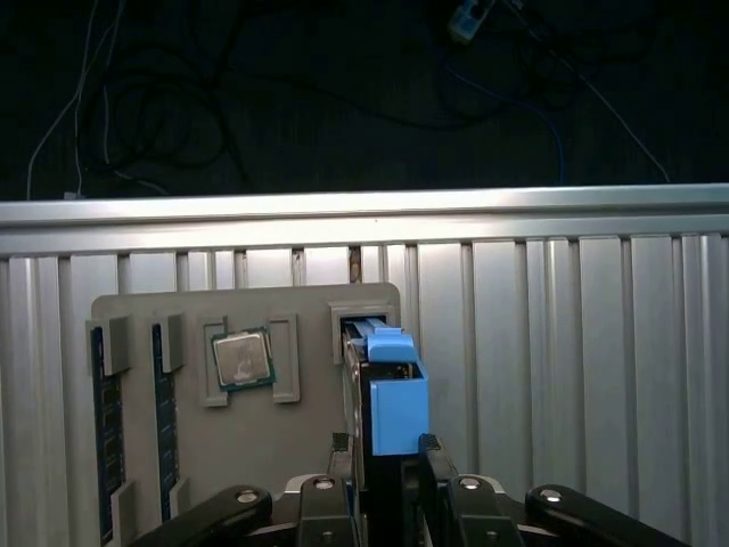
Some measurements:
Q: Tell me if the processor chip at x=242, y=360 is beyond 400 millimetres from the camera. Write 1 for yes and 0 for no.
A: 0
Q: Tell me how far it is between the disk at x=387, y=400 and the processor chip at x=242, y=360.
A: Roughly 162 millimetres
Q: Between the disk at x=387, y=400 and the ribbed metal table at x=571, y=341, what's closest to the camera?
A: The disk
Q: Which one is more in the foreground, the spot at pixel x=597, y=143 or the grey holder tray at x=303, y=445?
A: The grey holder tray at x=303, y=445
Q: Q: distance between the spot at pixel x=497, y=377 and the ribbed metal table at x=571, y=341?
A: Roughly 61 millimetres
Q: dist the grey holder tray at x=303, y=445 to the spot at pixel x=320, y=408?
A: Roughly 28 millimetres
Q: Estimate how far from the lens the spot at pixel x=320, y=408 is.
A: Roughly 309 millimetres
